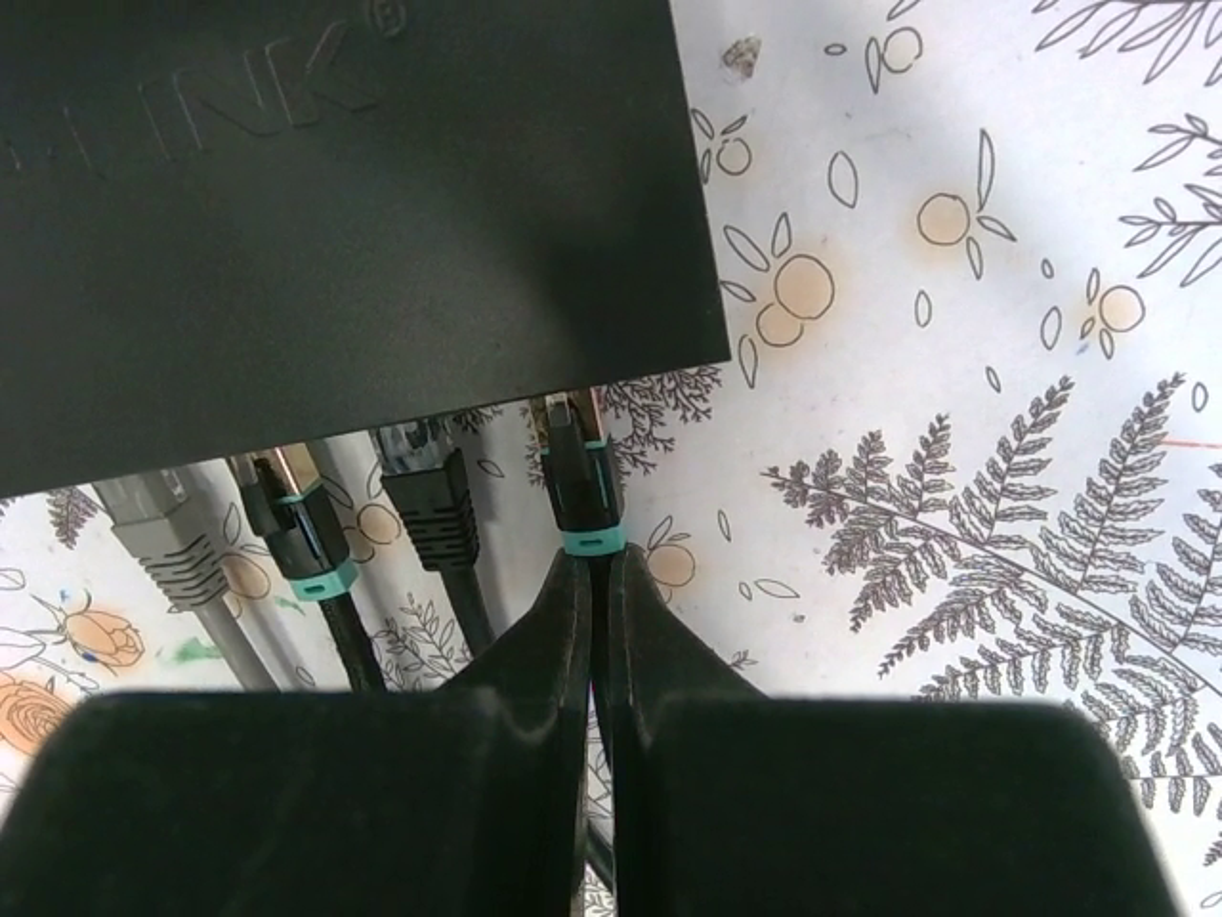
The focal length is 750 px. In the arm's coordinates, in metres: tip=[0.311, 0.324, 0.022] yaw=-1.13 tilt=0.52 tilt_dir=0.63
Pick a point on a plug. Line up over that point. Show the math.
Plug: pixel (579, 488)
Where the gripper would land: (607, 554)
Gap right in the image ≈ -0.003 m
Gap up in the image ≈ 0.021 m
Image right, in the arm's axes = (cos(yaw), sin(yaw)) = (cos(-1.13), sin(-1.13)) = (0.427, -0.904)
Image up, in the arm's axes = (-sin(yaw), cos(yaw)) = (0.904, 0.427)
Move = gap right × image right + gap up × image up = -0.003 × (0.427, -0.904) + 0.021 × (0.904, 0.427) = (0.018, 0.012) m
New position = tip + move = (0.311, 0.324) + (0.018, 0.012) = (0.329, 0.336) m
Distance to move = √(0.018² + 0.012²) = 0.022 m
Lined up to begin with (within 0.02 m)? 0.022 ≥ 0.02, so no
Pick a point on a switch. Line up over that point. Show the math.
Switch: pixel (344, 211)
Where the gripper would land: (607, 554)
Gap right in the image ≈ -0.035 m
Gap up in the image ≈ 0.067 m
Image right, in the arm's axes = (cos(yaw), sin(yaw)) = (cos(-1.13), sin(-1.13)) = (0.427, -0.904)
Image up, in the arm's axes = (-sin(yaw), cos(yaw)) = (0.904, 0.427)
Move = gap right × image right + gap up × image up = -0.035 × (0.427, -0.904) + 0.067 × (0.904, 0.427) = (0.046, 0.060) m
New position = tip + move = (0.311, 0.324) + (0.046, 0.060) = (0.357, 0.384) m
Distance to move = √(0.046² + 0.060²) = 0.076 m
Lined up to begin with (within 0.02 m)? 0.076 ≥ 0.02, so no
